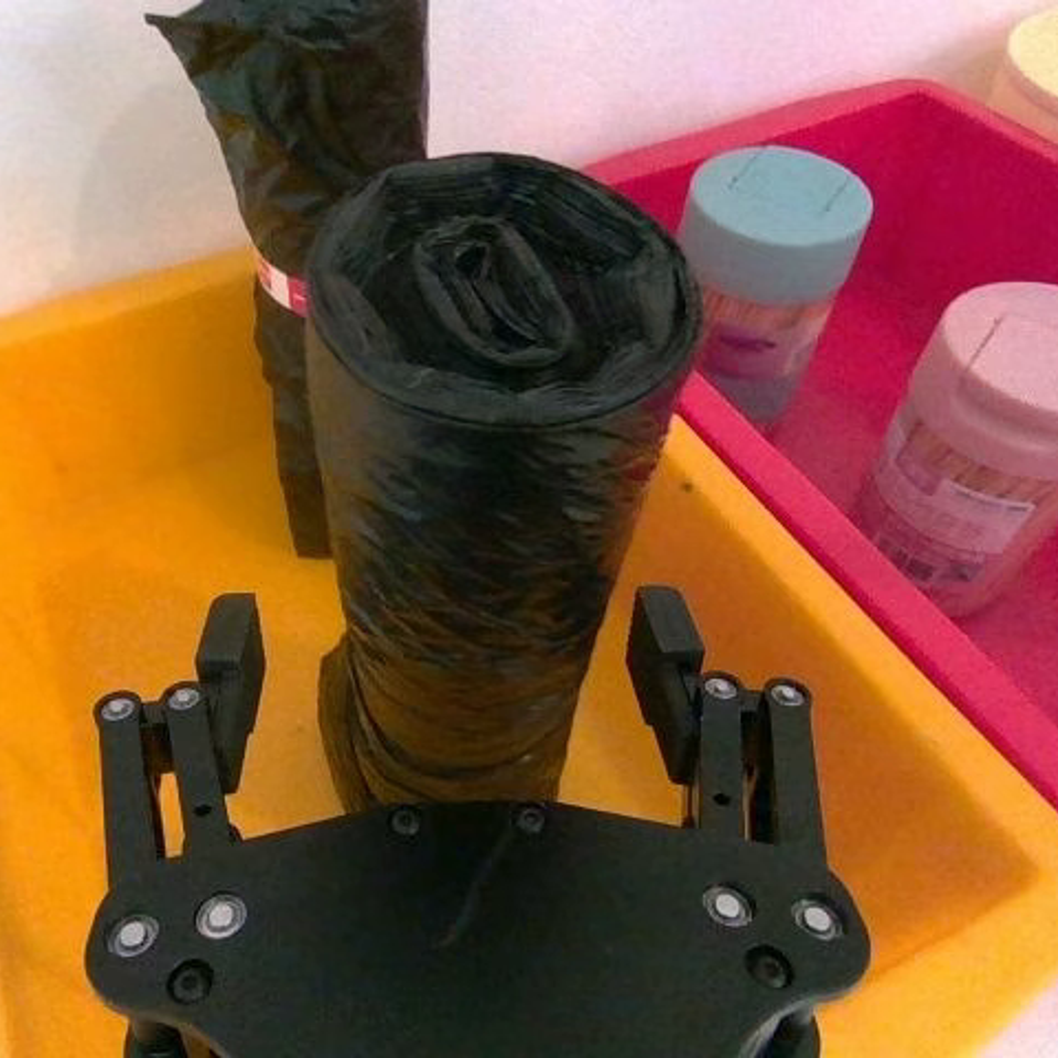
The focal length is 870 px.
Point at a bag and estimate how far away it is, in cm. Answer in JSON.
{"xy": [499, 441], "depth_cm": 8.2}
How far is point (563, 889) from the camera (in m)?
0.10
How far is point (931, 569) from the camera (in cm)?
23.5
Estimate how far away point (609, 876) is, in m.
0.11
